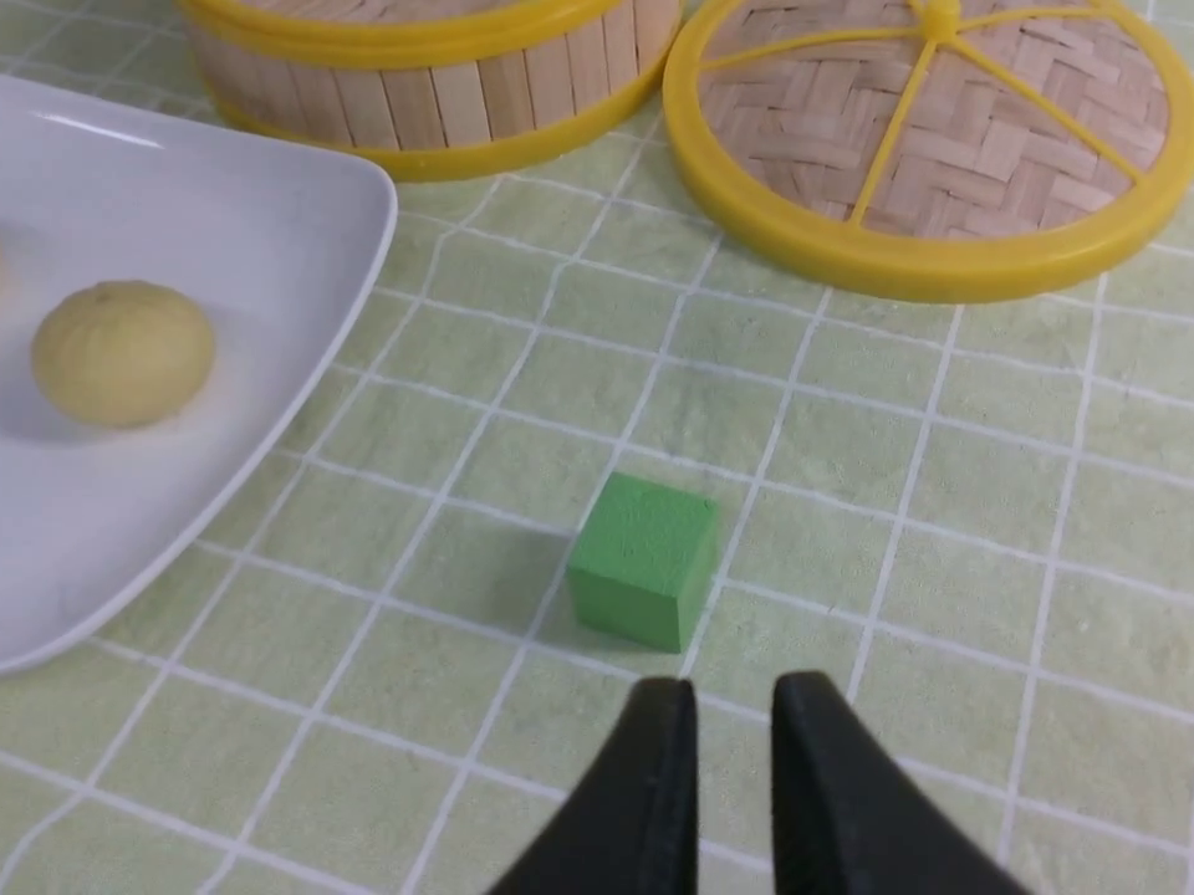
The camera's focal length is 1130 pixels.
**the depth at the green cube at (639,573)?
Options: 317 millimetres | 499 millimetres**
317 millimetres

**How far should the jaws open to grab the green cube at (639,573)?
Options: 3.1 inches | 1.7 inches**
1.7 inches

